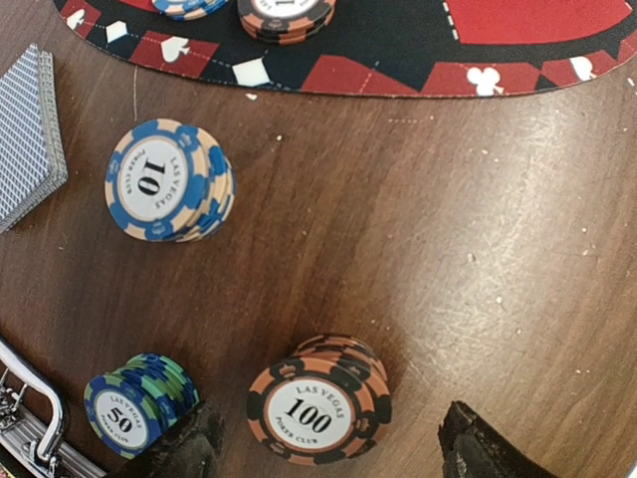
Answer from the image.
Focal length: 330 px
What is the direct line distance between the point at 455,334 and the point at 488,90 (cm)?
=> 9.8
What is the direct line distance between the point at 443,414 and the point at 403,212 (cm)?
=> 8.5
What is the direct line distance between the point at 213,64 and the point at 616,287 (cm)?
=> 20.6
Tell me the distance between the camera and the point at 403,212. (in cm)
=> 12.0
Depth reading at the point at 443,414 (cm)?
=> 12.3
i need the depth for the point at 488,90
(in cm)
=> 11.4
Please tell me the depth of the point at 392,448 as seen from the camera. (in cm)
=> 12.5
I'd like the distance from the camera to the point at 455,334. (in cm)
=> 12.1
